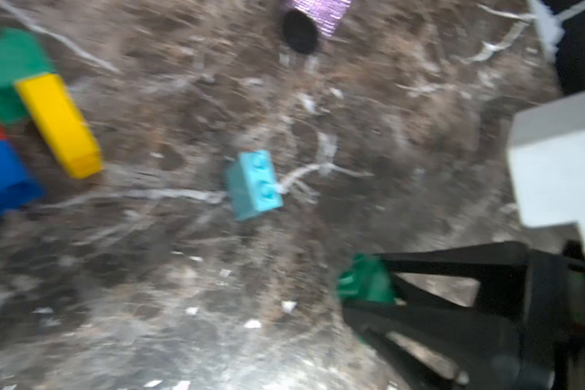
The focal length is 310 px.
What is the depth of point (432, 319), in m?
0.13
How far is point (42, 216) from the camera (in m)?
0.16
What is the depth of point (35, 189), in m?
0.16
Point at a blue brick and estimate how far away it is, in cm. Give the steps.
Position in the image: (252, 186)
Opposite edges: (244, 152), (259, 213)
Apparent span = √((259 − 244)² + (213 − 152)²) = 63 px
True span ≈ 3.3 cm
Distance from the camera = focal length × true span / apparent span = 310 × 3.3 / 63 = 16.2 cm
